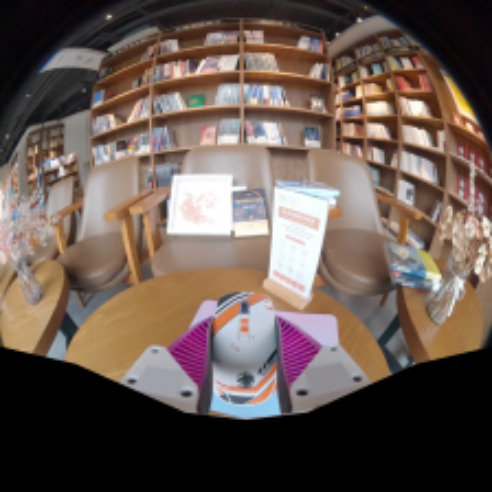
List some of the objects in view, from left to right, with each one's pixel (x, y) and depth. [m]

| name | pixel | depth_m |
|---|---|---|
| brown leather chair | [102, 258] | 0.659 |
| round wooden side table | [159, 310] | 0.337 |
| white framed picture | [200, 205] | 0.835 |
| brown leather chair | [249, 168] | 0.880 |
| dark book | [249, 214] | 0.829 |
| white menu sign | [299, 220] | 0.303 |
| dark book | [310, 135] | 1.581 |
| brown leather chair | [352, 260] | 0.664 |

